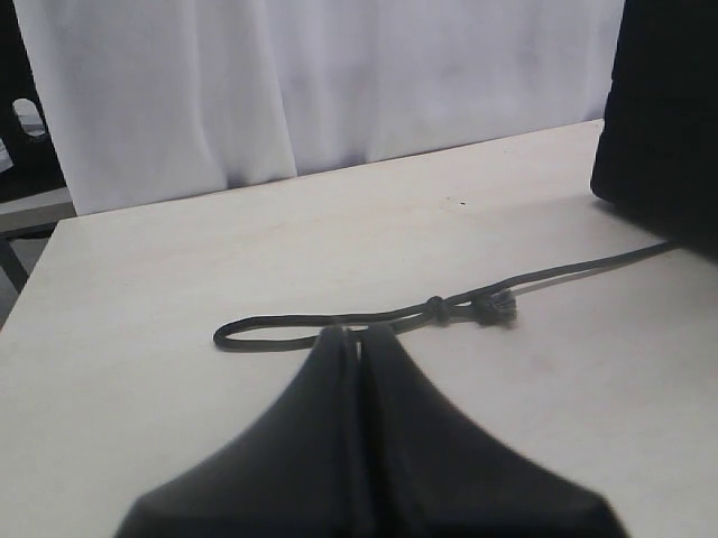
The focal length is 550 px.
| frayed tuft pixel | <494, 305> |
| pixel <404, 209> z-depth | 0.569 metres |
